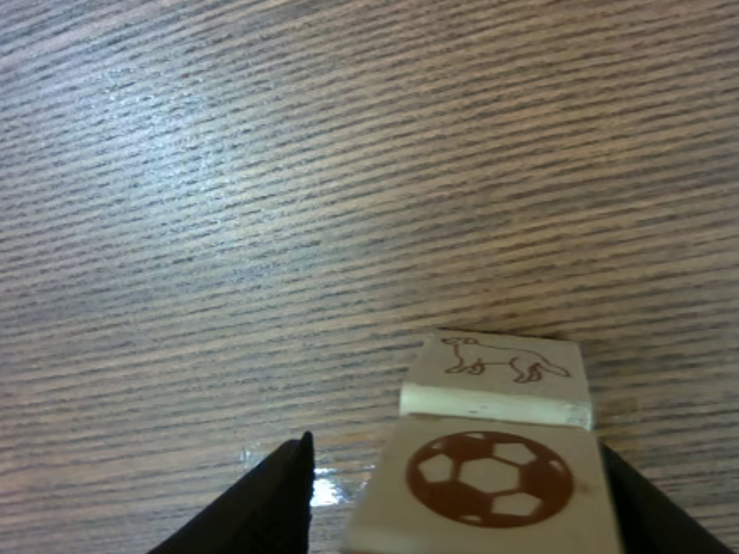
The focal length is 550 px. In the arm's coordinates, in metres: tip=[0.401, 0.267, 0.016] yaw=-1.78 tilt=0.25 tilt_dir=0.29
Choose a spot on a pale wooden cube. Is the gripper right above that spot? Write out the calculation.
Pale wooden cube: pixel (503, 377)
Going straight down, the gripper lands at: (460, 398)
Error right in the image ~ 0.009 m
Error up in the image ~ 0.015 m
Image right, in the arm's axes = (cos(yaw), sin(yaw)) = (cos(-1.78), sin(-1.78)) = (-0.208, -0.978)
Image up, in the arm's axes = (-sin(yaw), cos(yaw)) = (0.978, -0.208)
Move = error right * image right + error up * image up = 0.009 * (-0.208, -0.978) + 0.015 * (0.978, -0.208) = (0.013, -0.012) m
Target = tip + move = (0.401, 0.267) + (0.013, -0.012) = (0.414, 0.255) m
Distance to move = sqrt(0.013**2 + (-0.012)**2) = 0.018 m
Lined up (within 0.02 m)? 0.018 < 0.02, so yes
